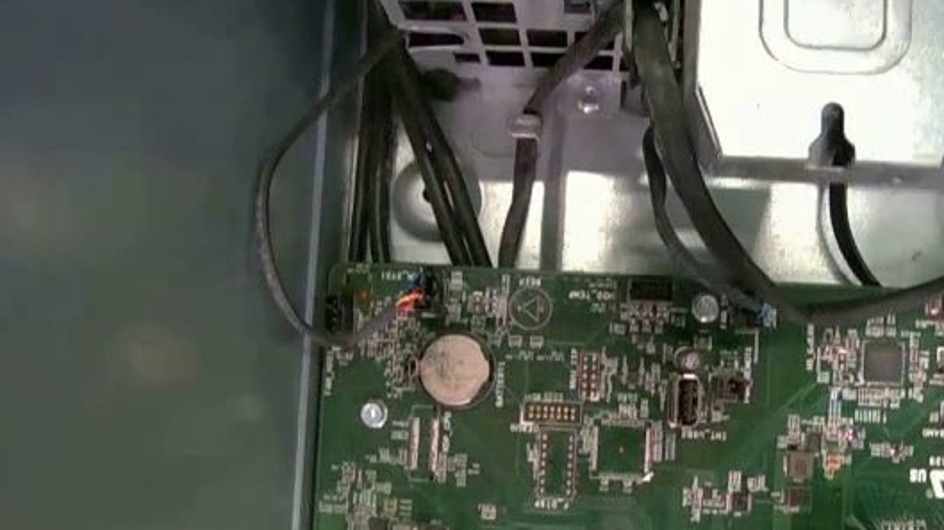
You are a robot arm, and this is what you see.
Toward which side of the frame must the green motherboard at 712,473 be moved to get to the coin battery? Say left or right.
left

Would a finger opening of 3 cm be wide enough for the coin battery?
Yes.

Toward the green motherboard at 712,473 in the image: is the coin battery moved up or down?
down

